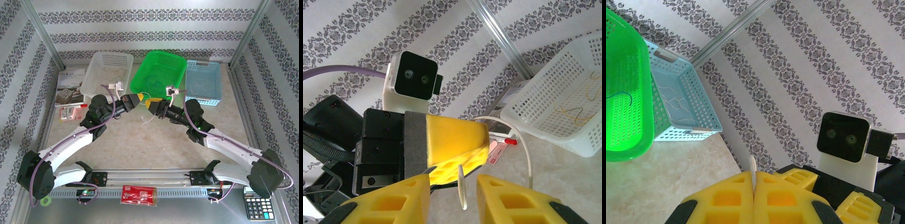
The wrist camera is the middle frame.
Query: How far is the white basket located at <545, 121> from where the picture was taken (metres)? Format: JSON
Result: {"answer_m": 0.524}
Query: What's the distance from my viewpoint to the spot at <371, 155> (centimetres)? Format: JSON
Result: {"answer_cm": 14.3}
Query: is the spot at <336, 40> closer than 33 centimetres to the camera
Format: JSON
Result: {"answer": false}
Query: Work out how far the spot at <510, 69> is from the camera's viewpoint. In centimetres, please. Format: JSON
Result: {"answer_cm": 82.6}
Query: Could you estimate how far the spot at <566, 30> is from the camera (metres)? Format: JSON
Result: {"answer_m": 0.572}
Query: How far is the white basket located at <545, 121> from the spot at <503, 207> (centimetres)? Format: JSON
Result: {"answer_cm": 52.7}
